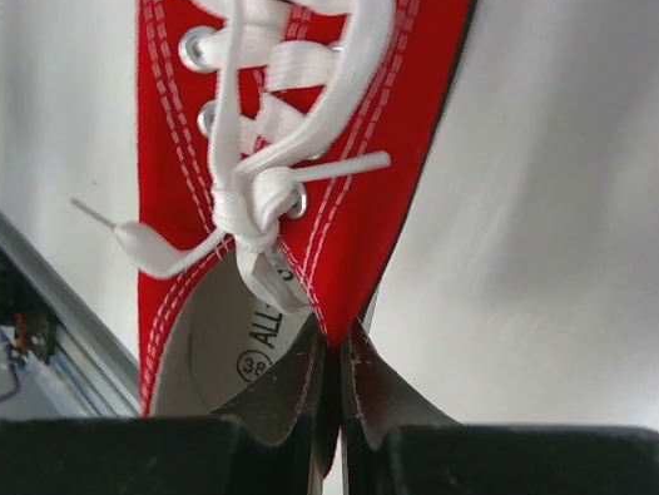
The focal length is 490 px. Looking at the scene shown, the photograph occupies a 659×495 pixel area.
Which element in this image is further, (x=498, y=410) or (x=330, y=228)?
(x=498, y=410)

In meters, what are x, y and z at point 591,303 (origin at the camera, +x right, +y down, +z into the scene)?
(0.109, 0.023, 0.198)

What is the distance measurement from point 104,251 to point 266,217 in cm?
39.5

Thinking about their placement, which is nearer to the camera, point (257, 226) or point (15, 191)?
point (257, 226)

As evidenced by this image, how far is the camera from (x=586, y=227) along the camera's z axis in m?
0.195

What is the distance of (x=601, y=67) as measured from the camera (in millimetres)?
183

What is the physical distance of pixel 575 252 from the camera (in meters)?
0.199

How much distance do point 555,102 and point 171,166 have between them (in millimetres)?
155

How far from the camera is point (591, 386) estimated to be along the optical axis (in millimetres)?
203

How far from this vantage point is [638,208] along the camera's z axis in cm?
18.2

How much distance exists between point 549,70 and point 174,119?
0.500ft

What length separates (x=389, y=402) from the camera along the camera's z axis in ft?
0.264

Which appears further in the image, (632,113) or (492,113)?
(492,113)

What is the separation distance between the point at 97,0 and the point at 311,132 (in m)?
0.381

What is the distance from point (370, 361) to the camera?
0.333 feet

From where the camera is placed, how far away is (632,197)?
0.602 ft

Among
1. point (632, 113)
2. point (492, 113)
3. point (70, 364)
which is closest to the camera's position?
point (632, 113)

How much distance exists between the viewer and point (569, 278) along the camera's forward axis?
202 mm

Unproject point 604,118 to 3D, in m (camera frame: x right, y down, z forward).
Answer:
(0.106, -0.050, 0.185)

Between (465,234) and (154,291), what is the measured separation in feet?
0.498

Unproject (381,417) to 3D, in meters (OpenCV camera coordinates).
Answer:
(0.008, 0.026, 0.073)

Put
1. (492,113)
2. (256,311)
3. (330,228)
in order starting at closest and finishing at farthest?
(330,228) < (256,311) < (492,113)

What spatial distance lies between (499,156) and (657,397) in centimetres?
11.7
